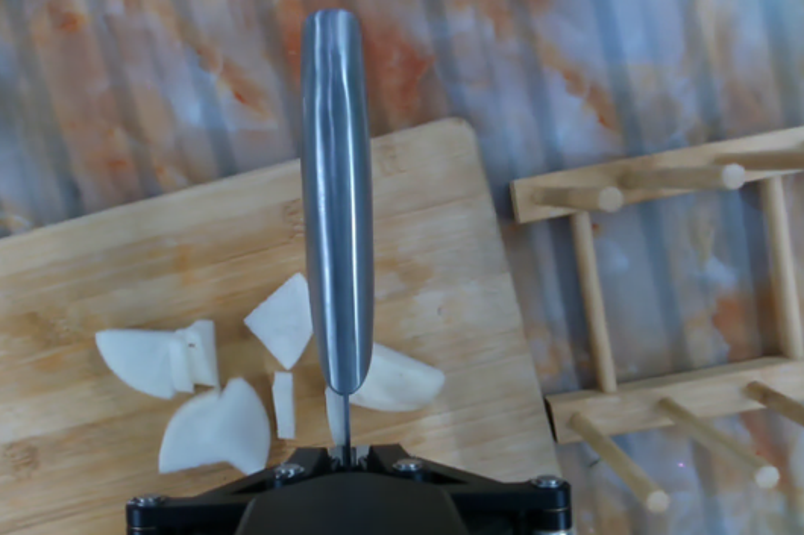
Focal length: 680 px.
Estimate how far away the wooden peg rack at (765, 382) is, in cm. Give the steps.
Physical size ≈ 14.5 cm
Opposite edges: (671, 151), (722, 458)
Apparent size = sqrt((722 - 671)^2 + (458 - 151)^2) = 311 px
Distance from the camera = focal length * physical size / apparent size = 680 * 14.5 / 311 = 31.7 cm
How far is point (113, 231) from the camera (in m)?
0.334
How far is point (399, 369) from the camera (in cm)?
32.7
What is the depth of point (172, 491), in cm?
34.5
